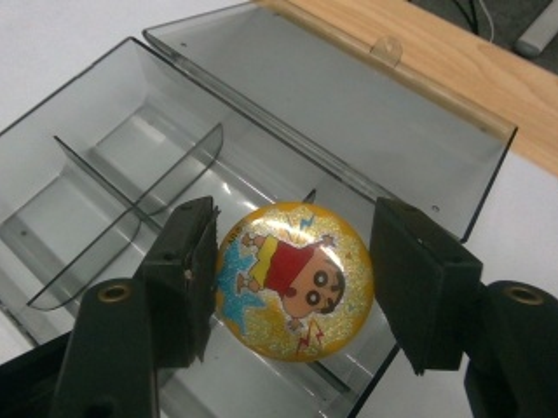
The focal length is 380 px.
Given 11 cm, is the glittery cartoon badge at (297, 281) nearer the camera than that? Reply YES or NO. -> YES
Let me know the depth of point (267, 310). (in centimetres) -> 8.1 cm from the camera.
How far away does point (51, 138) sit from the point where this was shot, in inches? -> 7.2 in or so.
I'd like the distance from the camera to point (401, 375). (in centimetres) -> Point (401, 375) sits about 16.9 cm away.
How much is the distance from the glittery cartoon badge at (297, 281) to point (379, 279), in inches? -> Straight line: 0.8 in.
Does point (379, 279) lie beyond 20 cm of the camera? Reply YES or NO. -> NO
